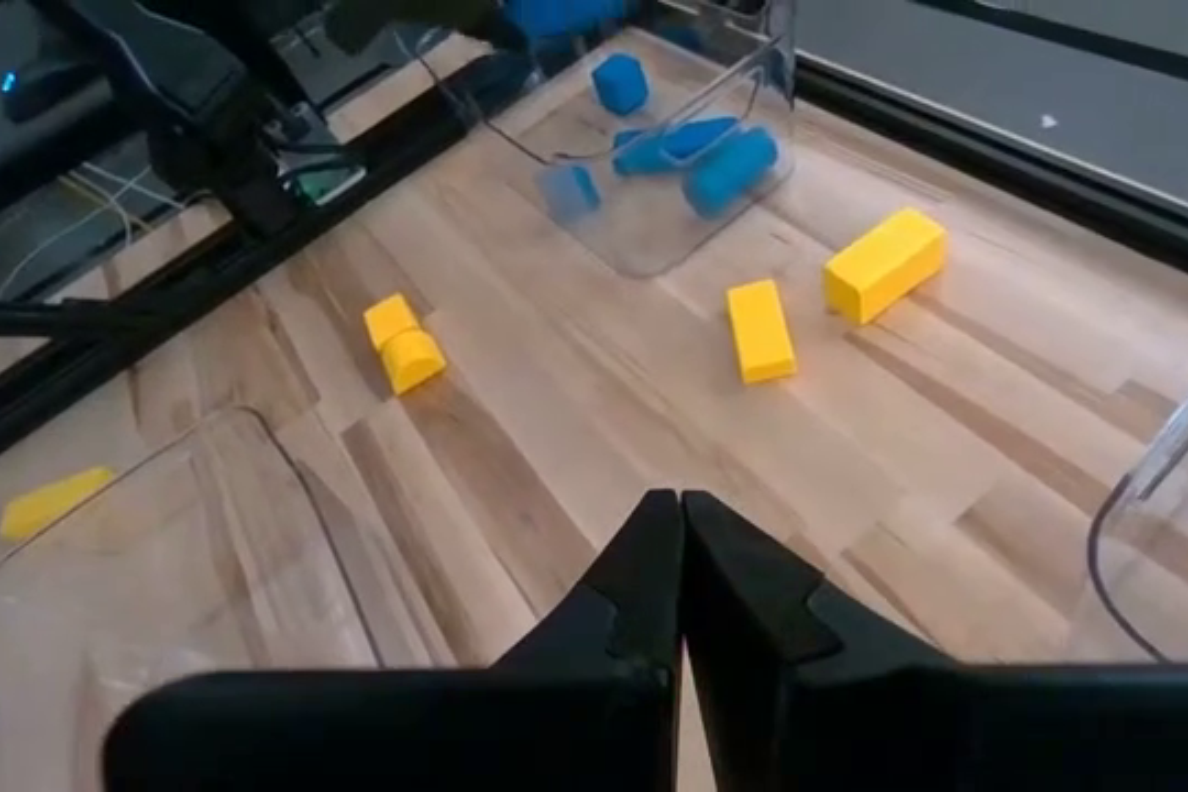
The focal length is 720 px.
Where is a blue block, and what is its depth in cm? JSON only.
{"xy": [621, 84], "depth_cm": 56.4}
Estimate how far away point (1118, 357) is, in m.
0.345
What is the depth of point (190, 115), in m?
0.487
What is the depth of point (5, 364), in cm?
62.8
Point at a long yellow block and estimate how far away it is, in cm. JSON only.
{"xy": [36, 509], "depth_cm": 49.6}
